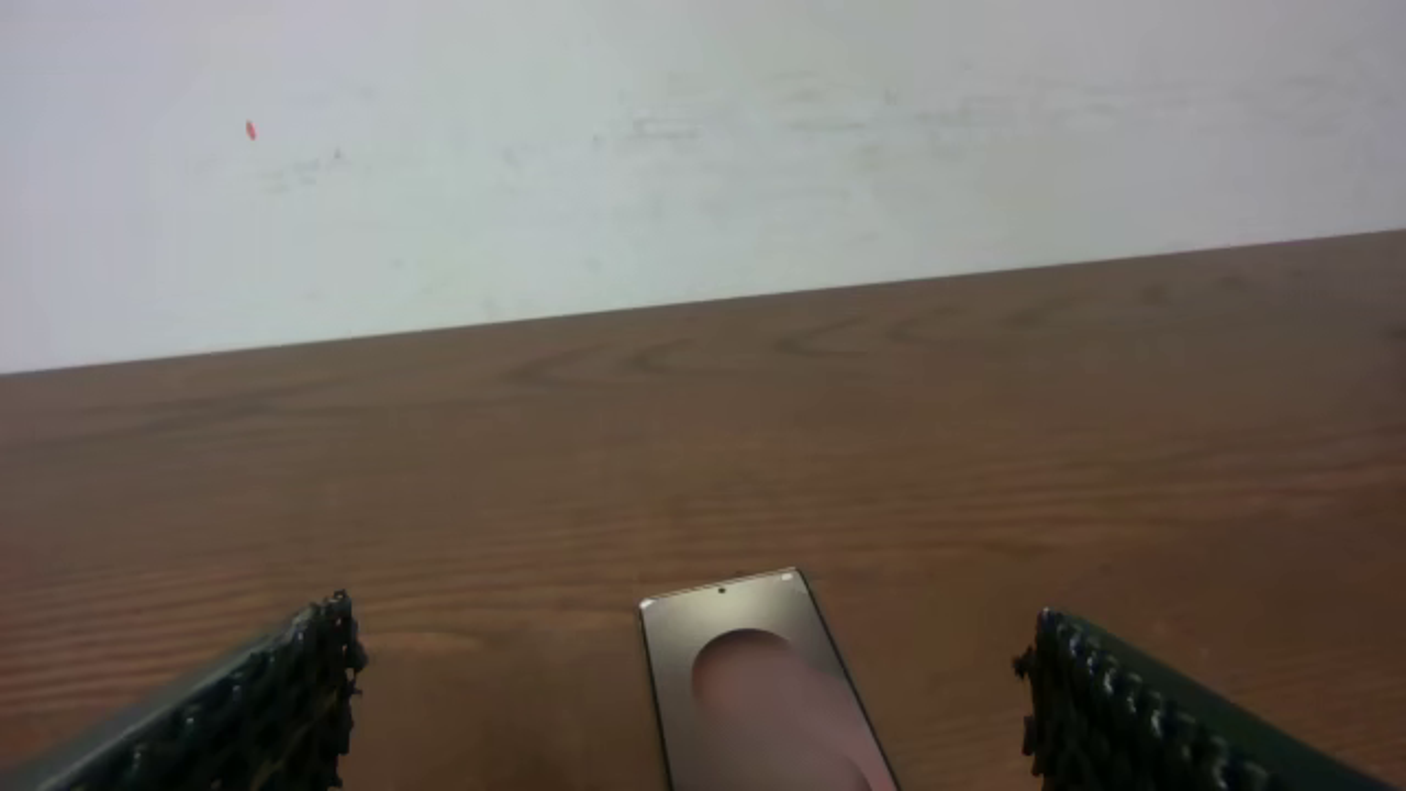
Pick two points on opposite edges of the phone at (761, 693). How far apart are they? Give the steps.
Actual size ≈ 7.8 cm
Edge pixels: (658, 713), (848, 678)
Size in pixels = √((848 - 658)² + (713 - 678)²) = 193 px
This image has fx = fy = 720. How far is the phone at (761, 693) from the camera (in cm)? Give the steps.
Depth = focal length · actual size / size in pixels = 720 · 7.8 / 193 = 29.1 cm
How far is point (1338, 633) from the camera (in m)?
0.300
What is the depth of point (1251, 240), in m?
0.719
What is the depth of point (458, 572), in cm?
34.8
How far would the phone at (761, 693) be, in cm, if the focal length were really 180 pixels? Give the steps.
Depth = focal length · actual size / size in pixels = 180 · 7.8 / 193 = 7.3 cm
